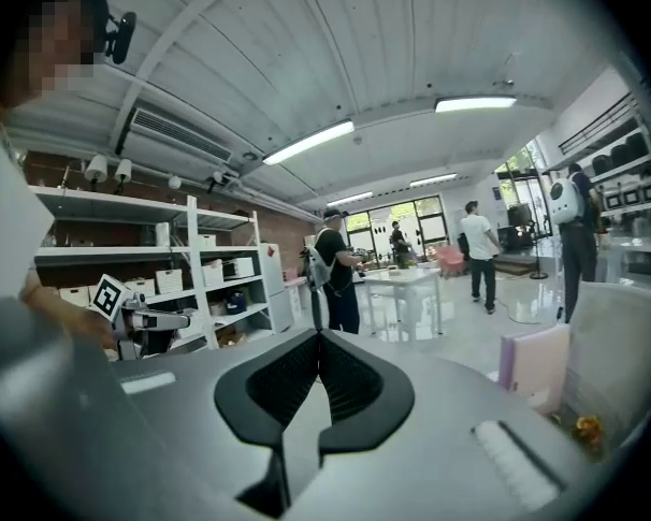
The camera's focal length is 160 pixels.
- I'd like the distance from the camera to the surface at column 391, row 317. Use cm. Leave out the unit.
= 255.2
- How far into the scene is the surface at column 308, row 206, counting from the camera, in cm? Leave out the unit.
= 504.9
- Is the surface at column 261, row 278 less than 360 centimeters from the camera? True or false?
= True
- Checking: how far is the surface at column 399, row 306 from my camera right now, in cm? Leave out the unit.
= 235.8
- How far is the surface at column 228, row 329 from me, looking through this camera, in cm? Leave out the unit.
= 215.5
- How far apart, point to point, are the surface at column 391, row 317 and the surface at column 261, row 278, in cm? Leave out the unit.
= 215.7
